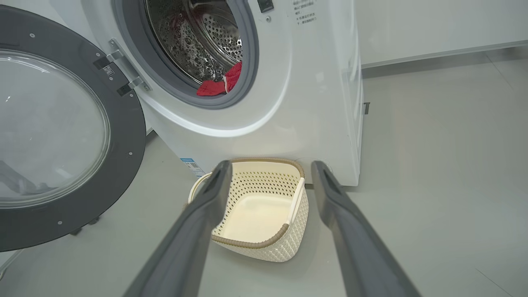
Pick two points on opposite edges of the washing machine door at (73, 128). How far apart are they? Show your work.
Real size ≈ 43.5 cm
Edges: (73, 31), (73, 232)
Size in the image = 232 − 31 = 201 px
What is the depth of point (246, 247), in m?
0.41
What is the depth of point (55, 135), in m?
0.40
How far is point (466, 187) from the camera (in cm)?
44.7
